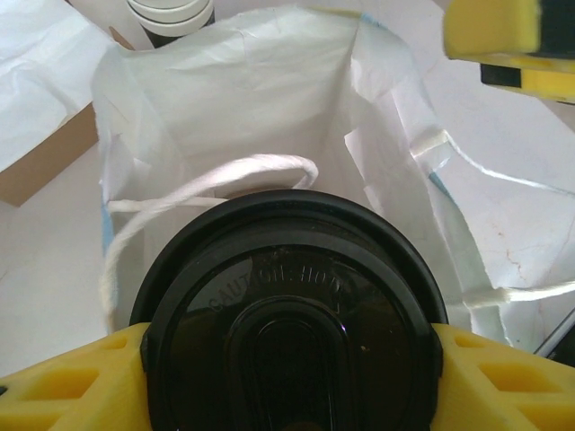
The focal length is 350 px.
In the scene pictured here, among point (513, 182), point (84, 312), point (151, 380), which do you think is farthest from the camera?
point (513, 182)

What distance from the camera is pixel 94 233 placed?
38.3cm

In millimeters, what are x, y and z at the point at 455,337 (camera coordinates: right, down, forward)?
(39, 29, 82)

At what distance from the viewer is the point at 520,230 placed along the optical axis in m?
0.414

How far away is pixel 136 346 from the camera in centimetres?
8.0

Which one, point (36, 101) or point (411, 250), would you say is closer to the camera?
point (411, 250)

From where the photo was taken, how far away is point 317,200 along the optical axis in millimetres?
94

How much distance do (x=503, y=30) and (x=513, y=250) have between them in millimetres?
391

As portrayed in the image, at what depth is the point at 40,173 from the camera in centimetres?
37.6

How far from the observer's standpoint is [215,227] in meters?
0.094

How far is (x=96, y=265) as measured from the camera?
37.4cm

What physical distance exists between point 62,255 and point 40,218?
1.97 inches

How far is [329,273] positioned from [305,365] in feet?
0.073

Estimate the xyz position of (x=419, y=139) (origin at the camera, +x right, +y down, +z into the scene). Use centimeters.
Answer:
(5.8, -3.3, 15.5)

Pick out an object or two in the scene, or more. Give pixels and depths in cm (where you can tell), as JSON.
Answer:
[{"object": "open paper bag", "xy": [252, 99]}, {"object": "takeout coffee", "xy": [287, 314], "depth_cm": 8.1}]

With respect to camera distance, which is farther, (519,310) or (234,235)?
(519,310)

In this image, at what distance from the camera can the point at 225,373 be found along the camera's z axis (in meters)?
0.081

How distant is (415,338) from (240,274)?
4.4cm
